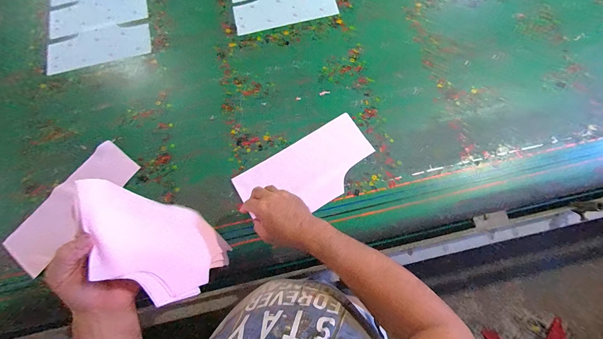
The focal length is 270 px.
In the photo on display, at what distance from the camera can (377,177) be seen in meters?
0.635

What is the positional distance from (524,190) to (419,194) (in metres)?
0.232

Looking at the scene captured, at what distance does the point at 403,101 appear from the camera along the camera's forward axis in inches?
26.86

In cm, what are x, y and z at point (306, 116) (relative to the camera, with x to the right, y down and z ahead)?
(1.3, -13.3, 68.7)

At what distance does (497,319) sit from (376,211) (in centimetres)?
122.3

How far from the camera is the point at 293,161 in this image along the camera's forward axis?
65.3cm

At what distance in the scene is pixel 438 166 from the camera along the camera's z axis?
2.090 ft

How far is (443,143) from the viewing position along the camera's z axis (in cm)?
65.2

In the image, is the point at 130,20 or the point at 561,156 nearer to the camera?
the point at 561,156

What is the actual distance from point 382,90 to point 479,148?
26.7cm

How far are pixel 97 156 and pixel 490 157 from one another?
0.931 m

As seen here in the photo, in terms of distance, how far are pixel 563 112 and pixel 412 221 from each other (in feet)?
1.509

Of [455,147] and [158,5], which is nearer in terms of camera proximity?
[455,147]

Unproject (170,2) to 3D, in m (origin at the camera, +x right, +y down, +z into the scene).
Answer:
(-0.375, -0.478, 0.786)

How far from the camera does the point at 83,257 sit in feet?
1.043

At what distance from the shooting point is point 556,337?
128.7 cm

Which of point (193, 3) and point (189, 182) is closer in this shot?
point (189, 182)

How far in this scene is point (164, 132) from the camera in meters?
0.688

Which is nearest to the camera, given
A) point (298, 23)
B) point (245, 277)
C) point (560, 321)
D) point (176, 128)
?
point (245, 277)

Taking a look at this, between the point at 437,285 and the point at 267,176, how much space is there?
4.384ft

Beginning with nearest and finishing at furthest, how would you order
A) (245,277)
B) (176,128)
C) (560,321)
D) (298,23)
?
(245,277)
(176,128)
(298,23)
(560,321)

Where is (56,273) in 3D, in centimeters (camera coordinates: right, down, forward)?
(-27.5, 11.6, 30.7)

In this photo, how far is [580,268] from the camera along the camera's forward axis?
155.7cm
